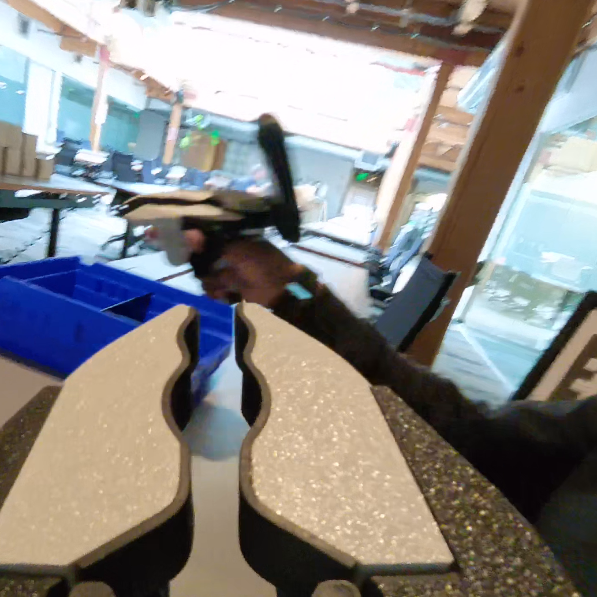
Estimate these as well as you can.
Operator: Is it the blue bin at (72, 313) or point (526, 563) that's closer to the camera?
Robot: Should be point (526, 563).
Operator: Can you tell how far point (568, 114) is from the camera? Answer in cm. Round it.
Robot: Roughly 543 centimetres.
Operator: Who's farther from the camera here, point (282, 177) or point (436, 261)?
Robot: Point (436, 261) sits farther back.
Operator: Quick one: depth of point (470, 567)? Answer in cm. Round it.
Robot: The camera is 7 centimetres from point (470, 567).
